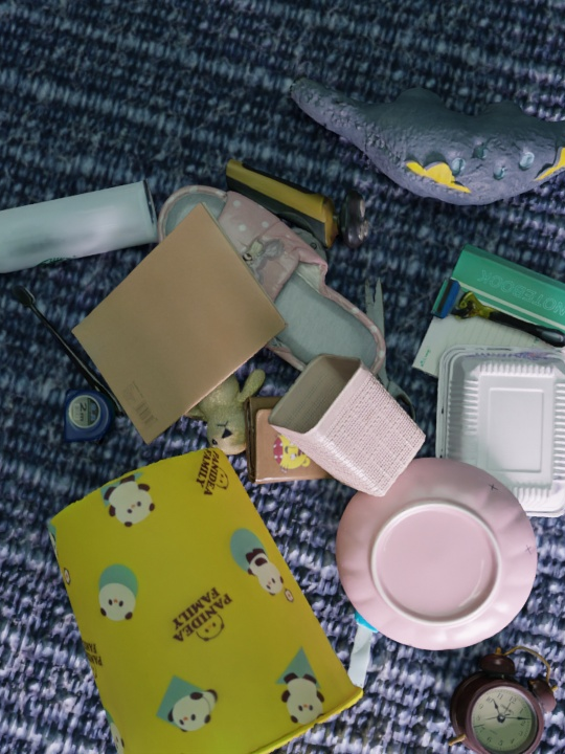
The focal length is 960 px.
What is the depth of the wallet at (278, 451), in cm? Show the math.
Opposite edges: (278, 396), (278, 482)
Actual size across the line of sight ≈ 8.6 cm
Apparent size = 482 - 396 = 86 px
Depth = focal length * actual size / apparent size = 960 * 8.6 / 86 = 96.0 cm
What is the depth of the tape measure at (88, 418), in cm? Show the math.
Opposite edges: (88, 388), (88, 442)
Actual size across the line of sight ≈ 5.7 cm
Apparent size = 442 - 388 = 54 px
Depth = focal length * actual size / apparent size = 960 * 5.7 / 54 = 101.3 cm
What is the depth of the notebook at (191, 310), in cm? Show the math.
Opposite edges: (105, 381), (246, 264)
Actual size across the line of sight ≈ 18.2 cm
Apparent size = sqrt((246 - 105)^2 + (381 - 264)^2) = 183 px
Depth = focal length * actual size / apparent size = 960 * 18.2 / 183 = 95.5 cm
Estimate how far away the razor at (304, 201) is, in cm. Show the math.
Opposite edges: (227, 188), (369, 225)
Actual size across the line of sight ≈ 15.6 cm
Apparent size = sqrt((369 - 227)^2 + (225 - 188)^2) = 147 px
Depth = focal length * actual size / apparent size = 960 * 15.6 / 147 = 101.9 cm
